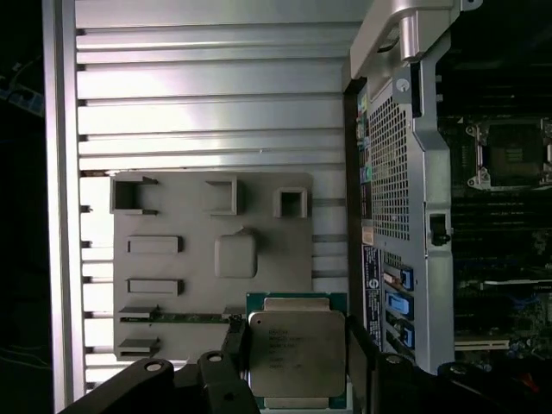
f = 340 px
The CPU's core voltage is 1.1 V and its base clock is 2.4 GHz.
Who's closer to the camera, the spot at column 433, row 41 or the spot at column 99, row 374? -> The spot at column 433, row 41 is nearer.
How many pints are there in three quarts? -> There are six pints in three quarts.
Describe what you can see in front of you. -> A black gripper holds a CPU above a grey fixture plate on a slotted metal surface, with an open computer chassis and its dark circuit board to the right.
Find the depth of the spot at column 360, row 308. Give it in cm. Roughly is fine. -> The depth is 36 cm.
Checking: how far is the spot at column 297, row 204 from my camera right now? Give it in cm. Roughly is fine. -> The camera is 36 cm from the spot at column 297, row 204.
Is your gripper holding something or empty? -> My gripper is holding a CPU.
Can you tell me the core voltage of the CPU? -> The CPU's core voltage is 1.1 V.
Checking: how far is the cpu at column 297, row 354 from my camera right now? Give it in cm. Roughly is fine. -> Around 15 cm.
